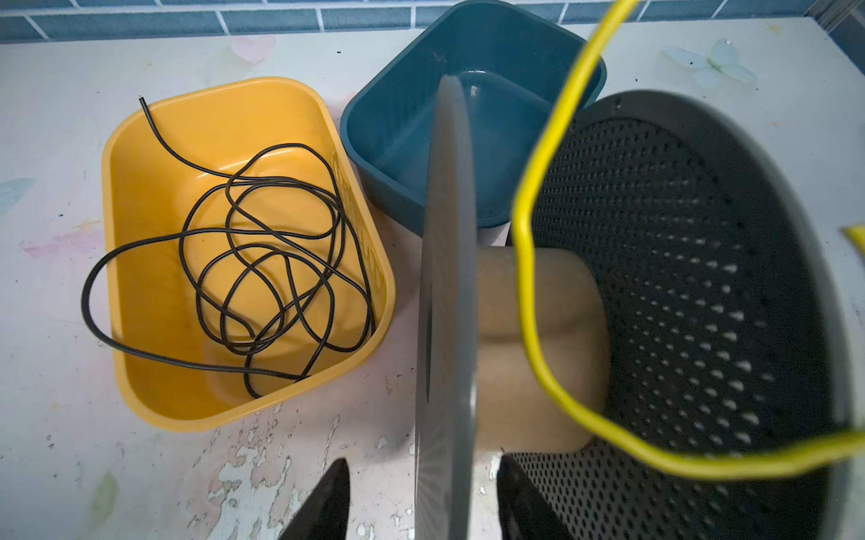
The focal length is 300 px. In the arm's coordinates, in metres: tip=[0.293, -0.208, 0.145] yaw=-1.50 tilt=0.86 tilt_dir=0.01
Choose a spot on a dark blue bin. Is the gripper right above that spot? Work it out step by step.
Dark blue bin: pixel (509, 53)
Going straight down, the gripper lands at: (418, 470)
Offset right in the image ≈ 0.112 m
Offset up in the image ≈ 0.376 m
Image right, in the arm's axes = (cos(yaw), sin(yaw)) = (cos(-1.50), sin(-1.50)) = (0.071, -0.997)
Image up, in the arm's axes = (-sin(yaw), cos(yaw)) = (0.997, 0.071)
Move = offset right × image right + offset up × image up = 0.112 × (0.071, -0.997) + 0.376 × (0.997, 0.071) = (0.383, -0.085) m
Goal = tip + move = (0.293, -0.208) + (0.383, -0.085) = (0.676, -0.293) m
Length of the move = √(0.383² + (-0.085)²) = 0.392 m
Lined up (within 0.02 m)? 0.392 ≥ 0.02, so no
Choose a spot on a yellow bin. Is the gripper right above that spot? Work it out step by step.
Yellow bin: pixel (217, 124)
Going straight down, the gripper lands at: (418, 470)
Offset right in the image ≈ -0.168 m
Offset up in the image ≈ 0.245 m
Image right, in the arm's axes = (cos(yaw), sin(yaw)) = (cos(-1.50), sin(-1.50)) = (0.071, -0.997)
Image up, in the arm's axes = (-sin(yaw), cos(yaw)) = (0.997, 0.071)
Move = offset right × image right + offset up × image up = -0.168 × (0.071, -0.997) + 0.245 × (0.997, 0.071) = (0.232, 0.185) m
Goal = tip + move = (0.293, -0.208) + (0.232, 0.185) = (0.525, -0.023) m
Length of the move = √(0.232² + 0.185²) = 0.297 m
Lined up (within 0.02 m)? 0.297 ≥ 0.02, so no
